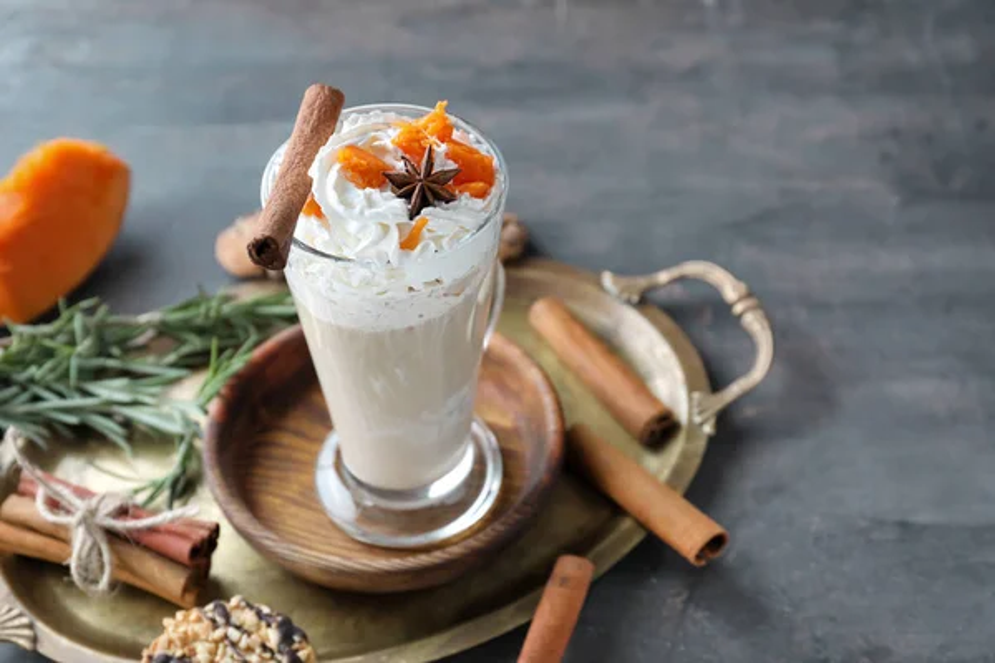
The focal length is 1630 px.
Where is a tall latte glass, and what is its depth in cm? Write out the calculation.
Position in the image: (398, 333)
Edge pixels: (382, 105), (415, 546)
Size in the image = sqrt((415 - 382)^2 + (546 - 105)^2) = 442 px
Physical size ≈ 16.0 cm
Depth = focal length * physical size / size in the image = 1630 * 16.0 / 442 = 59.0 cm
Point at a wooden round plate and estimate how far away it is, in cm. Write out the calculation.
Position in the image: (291, 446)
Edge pixels: (208, 469), (559, 466)
Size in the image = sqrt((559 - 208)^2 + (469 - 466)^2) = 351 px
Physical size ≈ 14.3 cm
Depth = focal length * physical size / size in the image = 1630 * 14.3 / 351 = 66.4 cm
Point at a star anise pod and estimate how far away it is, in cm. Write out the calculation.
Position in the image: (422, 183)
Edge pixels: (390, 184), (458, 173)
Size in the image = sqrt((458 - 390)^2 + (184 - 173)^2) = 69 px
Physical size ≈ 2.3 cm
Depth = focal length * physical size / size in the image = 1630 * 2.3 / 69 = 54.3 cm
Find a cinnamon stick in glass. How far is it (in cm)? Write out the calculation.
Position in the image: (296, 176)
Edge pixels: (262, 266), (327, 87)
Size in the image = sqrt((327 - 262)^2 + (266 - 87)^2) = 190 px
Physical size ≈ 6.3 cm
Depth = focal length * physical size / size in the image = 1630 * 6.3 / 190 = 54.0 cm
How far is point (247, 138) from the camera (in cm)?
86.4
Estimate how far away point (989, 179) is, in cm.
83.3
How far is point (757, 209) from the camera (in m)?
0.816
